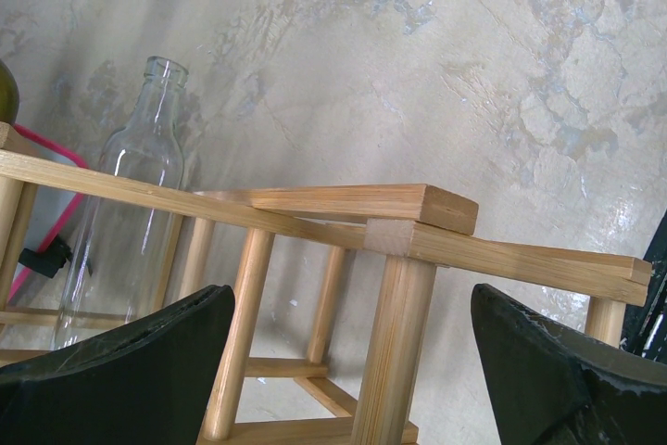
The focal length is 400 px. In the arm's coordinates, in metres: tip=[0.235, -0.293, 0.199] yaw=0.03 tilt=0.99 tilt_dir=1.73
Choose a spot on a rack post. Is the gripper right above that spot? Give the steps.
Rack post: at (394, 352)
Spot straight below the gripper: (401, 290)
Offset right in the image ~ 0.022 m
Offset up in the image ~ -0.015 m
Image right, in the arm's axes = (cos(yaw), sin(yaw)) = (cos(0.03), sin(0.03)) = (1.000, 0.030)
Image up, in the arm's axes = (-sin(yaw), cos(yaw)) = (-0.030, 1.000)
Move = offset right * image right + offset up * image up = 0.022 * (1.000, 0.030) + (-0.015) * (-0.030, 1.000) = (0.022, -0.014) m
New position = tip + move = (0.235, -0.293) + (0.022, -0.014) = (0.257, -0.307) m
Distance to move = sqrt(0.022**2 + (-0.014)**2) = 0.026 m
Lined up (within 0.02 m)? 0.026 >= 0.02, so no
